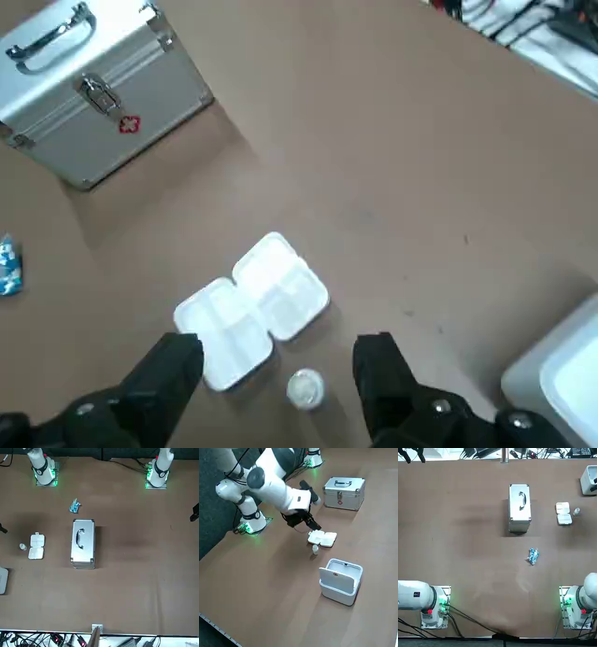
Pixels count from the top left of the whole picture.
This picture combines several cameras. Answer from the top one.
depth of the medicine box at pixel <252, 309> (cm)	39.9
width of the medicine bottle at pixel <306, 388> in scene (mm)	34
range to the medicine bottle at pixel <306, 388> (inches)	12.7
